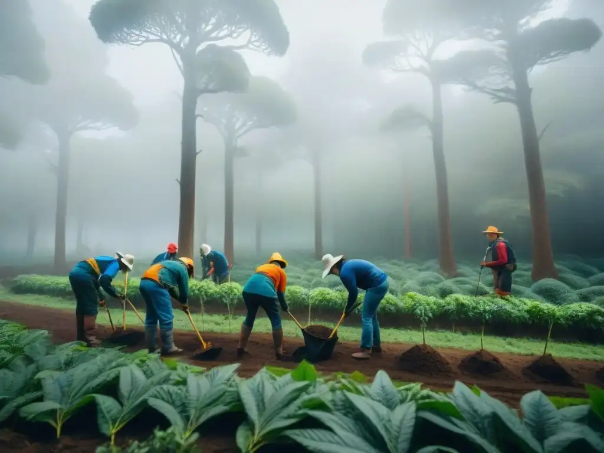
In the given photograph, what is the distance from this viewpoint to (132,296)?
5383mm

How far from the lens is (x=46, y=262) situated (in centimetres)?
672

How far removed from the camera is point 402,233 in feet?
20.7

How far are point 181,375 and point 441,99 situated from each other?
636 centimetres

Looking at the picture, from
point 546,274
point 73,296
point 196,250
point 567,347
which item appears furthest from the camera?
point 196,250

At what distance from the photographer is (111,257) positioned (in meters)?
3.96

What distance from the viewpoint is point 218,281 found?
5.50 m

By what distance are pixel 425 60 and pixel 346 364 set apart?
573 cm

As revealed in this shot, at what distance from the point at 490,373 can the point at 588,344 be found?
1.56 meters

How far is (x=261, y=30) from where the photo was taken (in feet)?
17.4

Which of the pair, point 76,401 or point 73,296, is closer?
point 76,401

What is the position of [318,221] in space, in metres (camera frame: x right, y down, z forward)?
(0.33, -0.10, 6.21)

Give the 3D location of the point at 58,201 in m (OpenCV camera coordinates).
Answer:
(-5.13, -0.53, 6.37)

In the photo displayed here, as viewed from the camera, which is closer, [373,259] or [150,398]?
[150,398]

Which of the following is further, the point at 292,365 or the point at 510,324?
the point at 510,324

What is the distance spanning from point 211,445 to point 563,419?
119 centimetres

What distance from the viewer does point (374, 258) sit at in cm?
627

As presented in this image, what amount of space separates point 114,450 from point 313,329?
2.68 m

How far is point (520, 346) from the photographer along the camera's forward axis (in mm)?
3244

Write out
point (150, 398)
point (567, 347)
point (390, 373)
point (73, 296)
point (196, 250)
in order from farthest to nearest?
point (196, 250) > point (73, 296) > point (567, 347) > point (390, 373) > point (150, 398)

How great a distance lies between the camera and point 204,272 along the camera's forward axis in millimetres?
5617

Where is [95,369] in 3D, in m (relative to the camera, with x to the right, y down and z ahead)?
(-0.95, 0.66, 1.40)

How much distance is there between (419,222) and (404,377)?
13.4 ft
